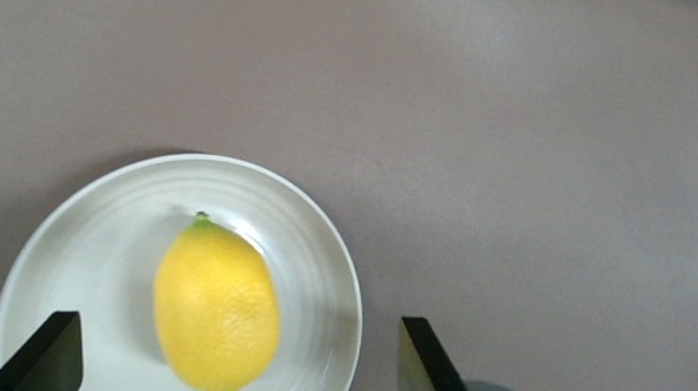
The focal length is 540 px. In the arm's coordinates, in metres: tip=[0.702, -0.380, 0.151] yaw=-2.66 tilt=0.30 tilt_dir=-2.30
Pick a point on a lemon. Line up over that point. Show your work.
Lemon: at (217, 314)
Where the gripper would land: (197, 273)
Error right in the picture ≈ 0.009 m
Error up in the picture ≈ -0.018 m
Picture right, in the arm's axes = (cos(yaw), sin(yaw)) = (cos(-2.66), sin(-2.66)) = (-0.886, -0.463)
Picture up, in the arm's axes = (-sin(yaw), cos(yaw)) = (0.463, -0.886)
Move = error right · picture right + error up · picture up = 0.009 · (-0.886, -0.463) + (-0.018) · (0.463, -0.886) = (-0.016, 0.012) m
Target = tip + move = (0.702, -0.380) + (-0.016, 0.012) = (0.686, -0.368) m
Distance to move = √((-0.016)² + 0.012²) = 0.02000 m
Lined up before moving (within 0.02 m)? 0.02000 ≥ 0.02, so no
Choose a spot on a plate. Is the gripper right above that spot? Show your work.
Plate: at (90, 261)
Where the gripper would land: (197, 273)
Error right in the picture ≈ -0.051 m
Error up in the picture ≈ 0.000 m
Picture right, in the arm's axes = (cos(yaw), sin(yaw)) = (cos(-2.66), sin(-2.66)) = (-0.886, -0.463)
Picture up, in the arm's axes = (-sin(yaw), cos(yaw)) = (0.463, -0.886)
Move = error right · picture right + error up · picture up = -0.051 · (-0.886, -0.463) + 0.000 · (0.463, -0.886) = (0.045, 0.024) m
Target = tip + move = (0.702, -0.380) + (0.045, 0.024) = (0.747, -0.356) m
Distance to move = √(0.045² + 0.024²) = 0.051 m
Lined up (within 0.02 m)? 0.051 ≥ 0.02, so no
